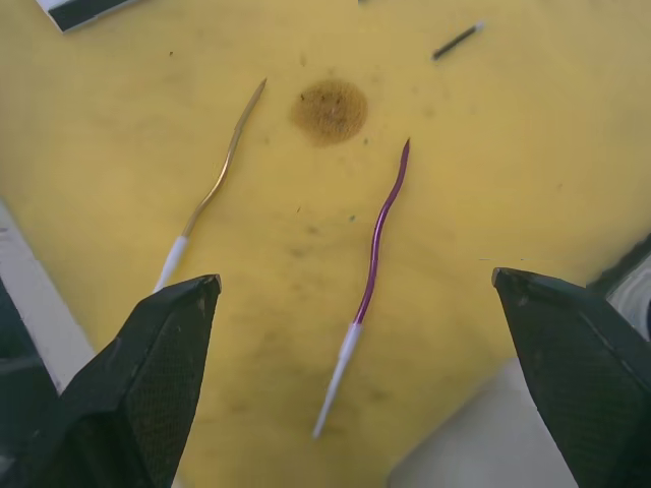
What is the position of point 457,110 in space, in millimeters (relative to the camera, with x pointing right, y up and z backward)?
(70, 70, -210)

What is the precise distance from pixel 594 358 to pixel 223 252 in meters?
0.141

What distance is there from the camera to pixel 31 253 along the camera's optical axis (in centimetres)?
17.2

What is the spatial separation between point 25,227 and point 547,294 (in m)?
0.204

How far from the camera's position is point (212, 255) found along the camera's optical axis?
173 millimetres

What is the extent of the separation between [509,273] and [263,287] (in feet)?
0.335

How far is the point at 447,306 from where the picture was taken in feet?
0.557

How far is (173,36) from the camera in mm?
214

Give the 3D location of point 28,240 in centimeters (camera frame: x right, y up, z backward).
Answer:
(-13.2, 0.1, -17.4)

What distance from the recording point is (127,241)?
17.4 centimetres

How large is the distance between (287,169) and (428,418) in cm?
12.4

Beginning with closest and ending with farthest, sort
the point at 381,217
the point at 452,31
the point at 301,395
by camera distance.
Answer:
the point at 301,395
the point at 381,217
the point at 452,31

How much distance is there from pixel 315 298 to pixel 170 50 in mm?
155

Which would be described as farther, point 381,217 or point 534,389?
point 381,217

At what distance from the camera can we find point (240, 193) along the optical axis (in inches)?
7.23

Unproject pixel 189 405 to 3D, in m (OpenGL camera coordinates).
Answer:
(-0.028, -0.034, -0.082)

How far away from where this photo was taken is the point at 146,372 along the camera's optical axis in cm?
6.3

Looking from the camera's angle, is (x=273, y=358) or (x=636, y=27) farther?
(x=636, y=27)

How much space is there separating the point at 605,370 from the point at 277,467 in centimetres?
11.9

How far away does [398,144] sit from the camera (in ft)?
0.654

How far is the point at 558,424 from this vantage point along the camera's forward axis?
7.7 cm

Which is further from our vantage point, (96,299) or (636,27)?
(636,27)

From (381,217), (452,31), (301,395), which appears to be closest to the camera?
(301,395)
